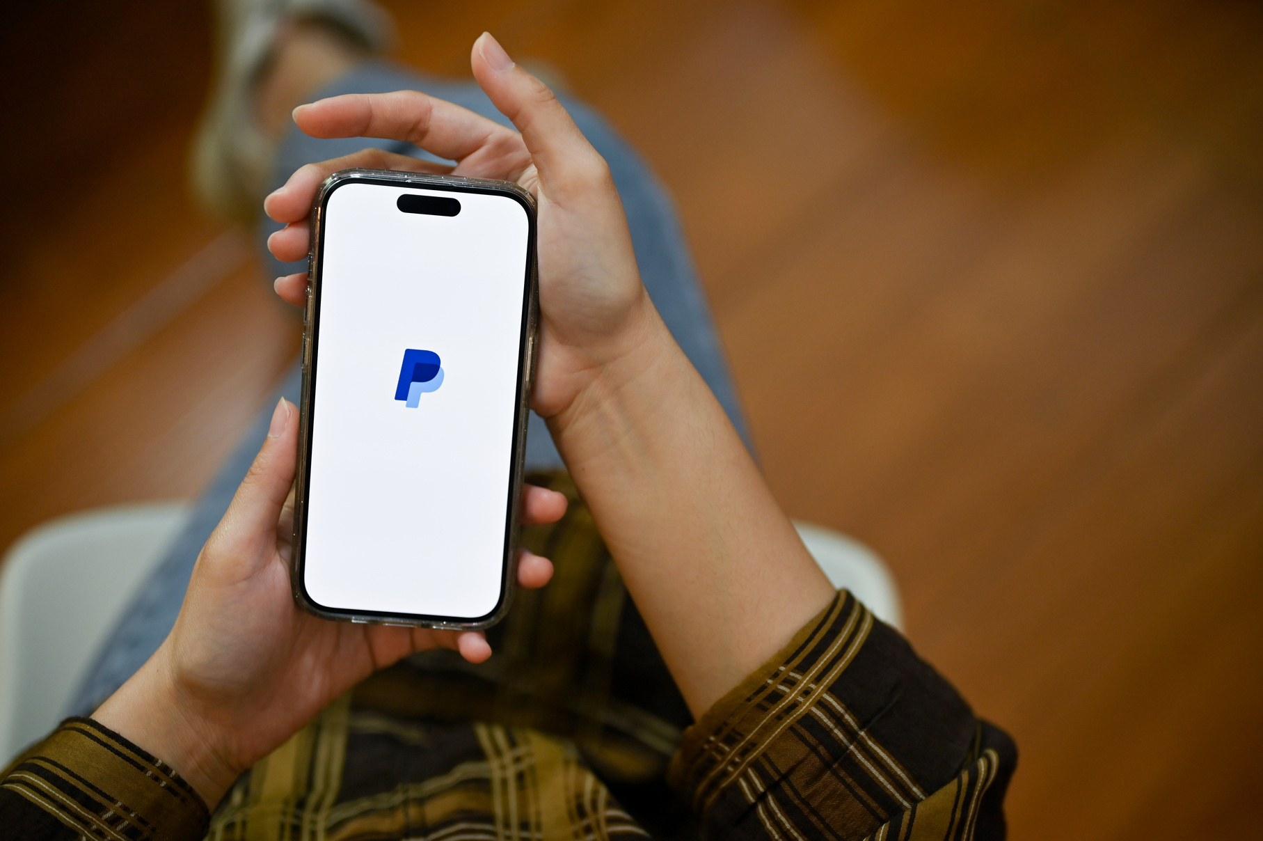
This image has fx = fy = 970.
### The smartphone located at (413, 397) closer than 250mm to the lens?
No

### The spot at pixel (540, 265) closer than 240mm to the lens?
No

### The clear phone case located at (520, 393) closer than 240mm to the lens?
No

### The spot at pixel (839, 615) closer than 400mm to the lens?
Yes

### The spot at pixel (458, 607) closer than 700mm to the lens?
Yes

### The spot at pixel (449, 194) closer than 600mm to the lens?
Yes

